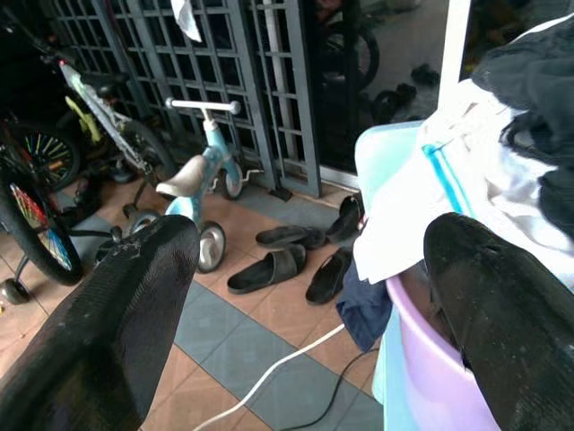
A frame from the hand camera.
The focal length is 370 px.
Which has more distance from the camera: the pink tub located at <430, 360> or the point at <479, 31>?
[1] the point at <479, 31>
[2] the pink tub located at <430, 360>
1
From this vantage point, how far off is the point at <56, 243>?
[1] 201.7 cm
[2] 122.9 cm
2
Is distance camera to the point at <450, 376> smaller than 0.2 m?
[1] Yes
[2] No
2
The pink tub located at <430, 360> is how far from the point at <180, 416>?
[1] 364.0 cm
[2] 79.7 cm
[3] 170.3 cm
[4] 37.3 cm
2
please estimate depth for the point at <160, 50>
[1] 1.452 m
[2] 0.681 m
1
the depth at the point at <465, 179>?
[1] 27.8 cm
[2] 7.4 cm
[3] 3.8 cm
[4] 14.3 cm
1
